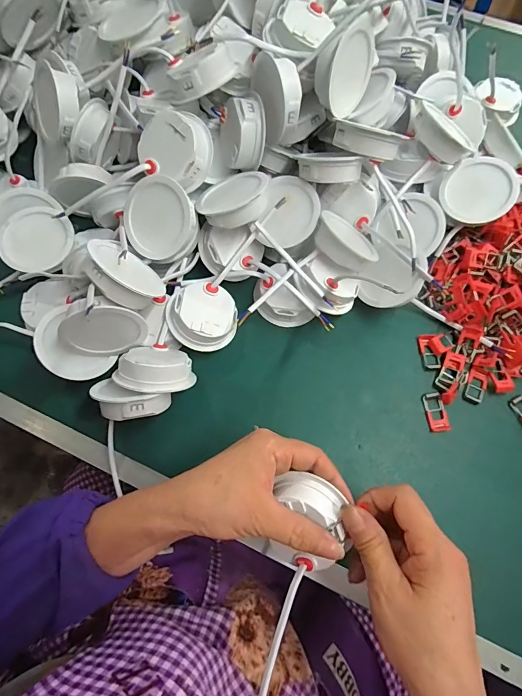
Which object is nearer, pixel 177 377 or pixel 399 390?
pixel 177 377

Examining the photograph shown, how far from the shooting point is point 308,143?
42.5 centimetres

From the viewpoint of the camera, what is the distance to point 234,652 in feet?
1.045

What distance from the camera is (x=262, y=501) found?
0.807 feet

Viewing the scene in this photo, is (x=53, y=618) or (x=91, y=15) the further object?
(x=91, y=15)

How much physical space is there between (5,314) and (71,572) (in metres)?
0.269

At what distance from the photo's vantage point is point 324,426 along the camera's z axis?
36.9 cm

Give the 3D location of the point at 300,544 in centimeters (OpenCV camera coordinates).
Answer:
(2.5, 12.5, 24.1)

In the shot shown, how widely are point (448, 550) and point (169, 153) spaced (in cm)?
37.0

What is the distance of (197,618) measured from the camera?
32.6 cm

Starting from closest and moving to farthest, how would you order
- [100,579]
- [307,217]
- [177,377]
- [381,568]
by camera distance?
1. [381,568]
2. [100,579]
3. [177,377]
4. [307,217]

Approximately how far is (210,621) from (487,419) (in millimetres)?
314

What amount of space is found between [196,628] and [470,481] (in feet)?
0.909

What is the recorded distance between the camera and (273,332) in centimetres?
40.2

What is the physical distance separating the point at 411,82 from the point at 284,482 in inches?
18.19

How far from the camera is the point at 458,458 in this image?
357 millimetres

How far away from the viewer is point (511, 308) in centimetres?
38.6

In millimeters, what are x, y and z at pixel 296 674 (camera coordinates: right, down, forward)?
(31, 285, 330)

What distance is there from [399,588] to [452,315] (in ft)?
0.874

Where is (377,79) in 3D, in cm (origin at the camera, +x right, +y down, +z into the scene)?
(11.7, -26.9, 38.1)

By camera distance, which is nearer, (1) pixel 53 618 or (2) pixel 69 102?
(1) pixel 53 618

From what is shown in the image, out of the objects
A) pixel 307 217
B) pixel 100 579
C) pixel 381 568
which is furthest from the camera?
pixel 307 217

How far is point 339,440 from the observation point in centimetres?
36.4
